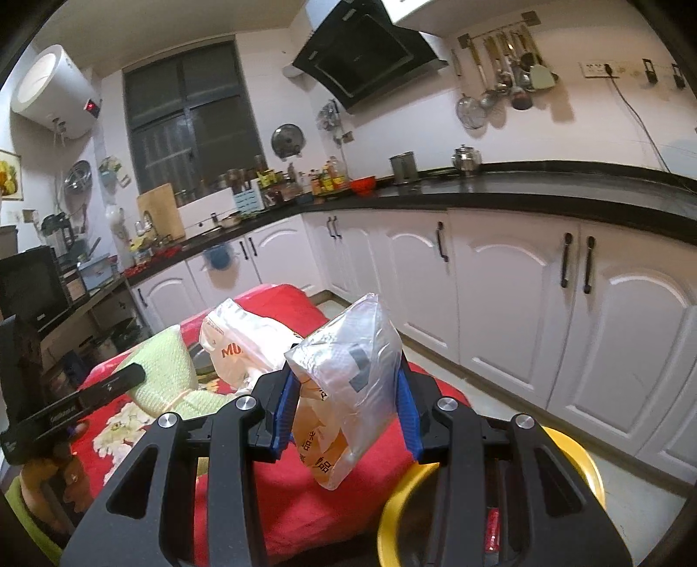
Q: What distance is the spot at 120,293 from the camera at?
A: 47.4 inches
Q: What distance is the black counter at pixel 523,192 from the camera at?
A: 18.2 inches
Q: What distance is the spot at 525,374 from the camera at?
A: 25.4 inches
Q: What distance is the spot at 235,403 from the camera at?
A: 3.0 inches
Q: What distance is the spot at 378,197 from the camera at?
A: 37.2 inches
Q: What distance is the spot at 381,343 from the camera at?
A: 3.9 inches
